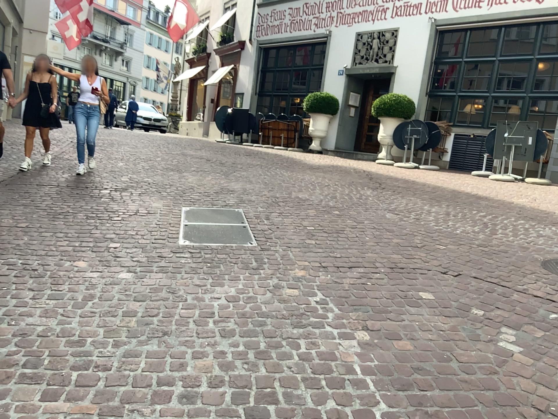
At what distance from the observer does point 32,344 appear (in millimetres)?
2232

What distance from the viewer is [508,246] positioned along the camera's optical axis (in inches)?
181

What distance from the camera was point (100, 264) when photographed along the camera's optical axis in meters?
3.28

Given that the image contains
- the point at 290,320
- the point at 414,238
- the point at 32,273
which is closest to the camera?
the point at 290,320

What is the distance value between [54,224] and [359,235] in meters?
2.81

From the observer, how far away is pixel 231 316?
266 cm

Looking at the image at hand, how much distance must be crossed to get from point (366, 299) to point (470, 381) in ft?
3.10

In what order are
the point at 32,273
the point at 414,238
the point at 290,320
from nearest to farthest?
the point at 290,320, the point at 32,273, the point at 414,238

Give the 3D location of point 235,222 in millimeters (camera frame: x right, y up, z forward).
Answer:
(-390, -128, 4621)

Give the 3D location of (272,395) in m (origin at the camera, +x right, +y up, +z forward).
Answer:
(-0.01, -0.80, 1.99)

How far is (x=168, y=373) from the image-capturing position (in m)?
2.09

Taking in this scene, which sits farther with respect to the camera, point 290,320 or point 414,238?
point 414,238

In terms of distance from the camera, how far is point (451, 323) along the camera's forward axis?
2.82m

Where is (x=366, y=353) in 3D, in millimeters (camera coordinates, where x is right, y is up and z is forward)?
(475, -745, 2408)

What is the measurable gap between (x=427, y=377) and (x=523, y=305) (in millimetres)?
1346

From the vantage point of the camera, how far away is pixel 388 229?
191 inches

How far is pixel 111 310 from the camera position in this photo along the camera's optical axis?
2.63m

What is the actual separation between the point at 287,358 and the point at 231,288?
0.86m

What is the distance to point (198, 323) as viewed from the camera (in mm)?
2557

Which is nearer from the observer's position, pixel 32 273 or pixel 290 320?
pixel 290 320

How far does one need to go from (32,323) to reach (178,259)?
1208 millimetres

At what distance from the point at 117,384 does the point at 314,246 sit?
93.9 inches
